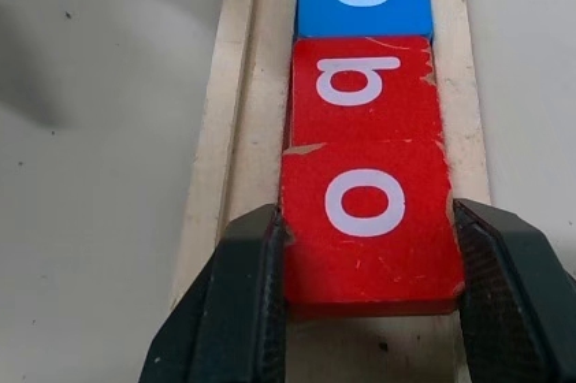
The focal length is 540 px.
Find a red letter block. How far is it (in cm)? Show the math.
Pixel: (359, 89)
Endpoints: (291, 92), (435, 87)
Apparent span = sqrt((435 - 291)**2 + (92 - 87)**2) = 144 px
Actual span ~ 3.1 cm
Distance = focal length * actual span / apparent span = 540 * 3.1 / 144 = 11.6 cm
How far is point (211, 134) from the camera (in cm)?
12.0
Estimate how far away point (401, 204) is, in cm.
9.5
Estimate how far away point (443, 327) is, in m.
0.100
